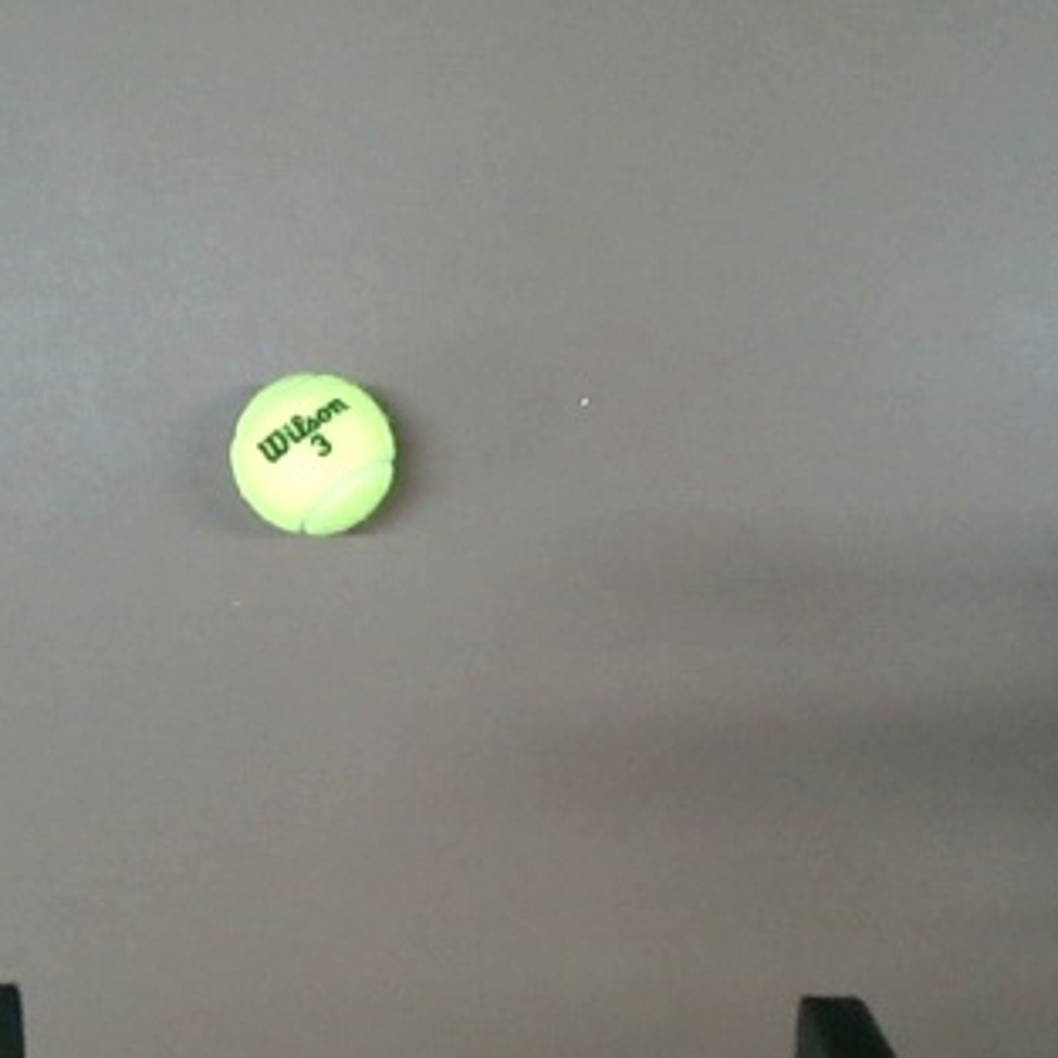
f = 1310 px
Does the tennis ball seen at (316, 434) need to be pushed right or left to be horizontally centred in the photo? right
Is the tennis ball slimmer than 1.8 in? no
